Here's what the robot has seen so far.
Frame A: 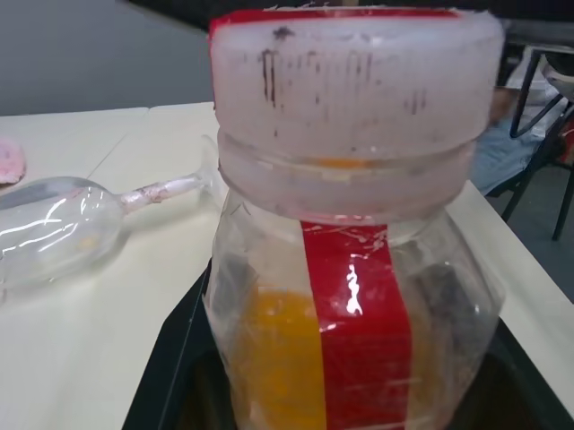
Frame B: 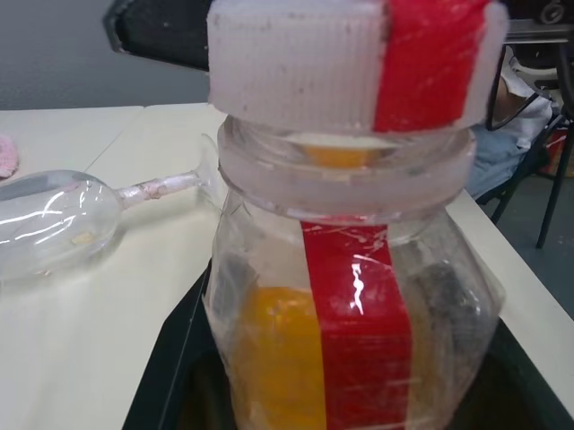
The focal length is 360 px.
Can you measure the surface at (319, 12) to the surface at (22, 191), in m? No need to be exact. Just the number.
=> 0.27
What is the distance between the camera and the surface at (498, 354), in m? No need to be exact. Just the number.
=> 0.06
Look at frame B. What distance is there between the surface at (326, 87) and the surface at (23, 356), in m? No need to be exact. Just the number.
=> 0.24
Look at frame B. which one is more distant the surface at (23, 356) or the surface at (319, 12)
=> surface at (23, 356)
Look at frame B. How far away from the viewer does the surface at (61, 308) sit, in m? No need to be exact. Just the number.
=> 0.23
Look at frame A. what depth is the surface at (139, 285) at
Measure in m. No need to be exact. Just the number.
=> 0.25
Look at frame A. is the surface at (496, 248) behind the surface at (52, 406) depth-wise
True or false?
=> True
